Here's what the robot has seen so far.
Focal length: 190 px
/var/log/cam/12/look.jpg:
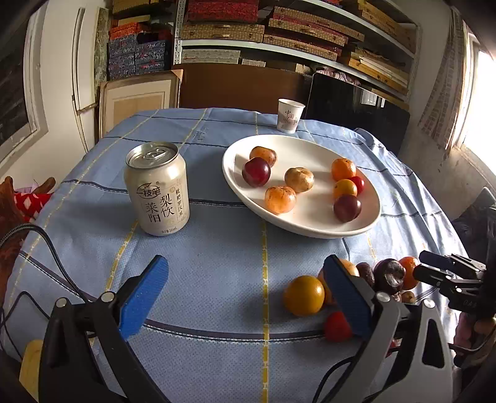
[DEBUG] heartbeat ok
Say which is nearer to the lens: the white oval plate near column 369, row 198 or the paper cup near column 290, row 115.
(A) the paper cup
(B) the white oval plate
B
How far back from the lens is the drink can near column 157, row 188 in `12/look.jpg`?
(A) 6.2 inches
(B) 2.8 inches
A
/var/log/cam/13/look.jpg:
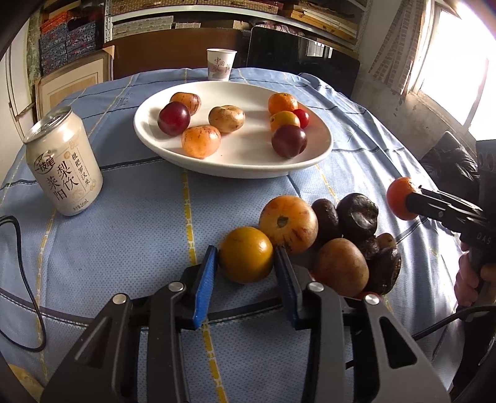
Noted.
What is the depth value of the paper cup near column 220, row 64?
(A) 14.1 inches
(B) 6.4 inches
A
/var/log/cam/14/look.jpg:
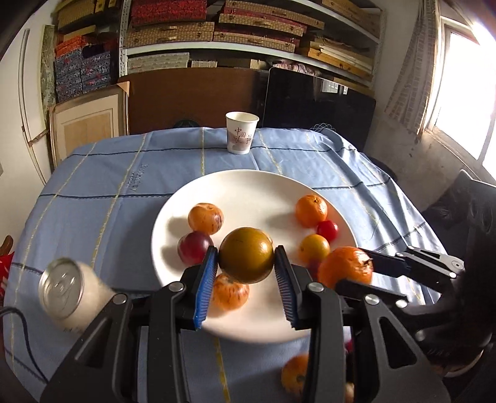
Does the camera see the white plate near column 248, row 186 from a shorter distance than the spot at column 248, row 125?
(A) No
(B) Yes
B
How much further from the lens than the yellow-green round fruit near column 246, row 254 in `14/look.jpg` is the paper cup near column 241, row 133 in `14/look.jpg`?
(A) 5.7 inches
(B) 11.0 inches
B
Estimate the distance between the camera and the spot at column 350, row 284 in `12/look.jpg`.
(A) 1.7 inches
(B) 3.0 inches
B
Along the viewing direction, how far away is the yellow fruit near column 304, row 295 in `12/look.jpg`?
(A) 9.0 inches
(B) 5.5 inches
B
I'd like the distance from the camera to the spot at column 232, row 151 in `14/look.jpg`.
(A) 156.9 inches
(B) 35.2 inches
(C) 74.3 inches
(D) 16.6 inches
D
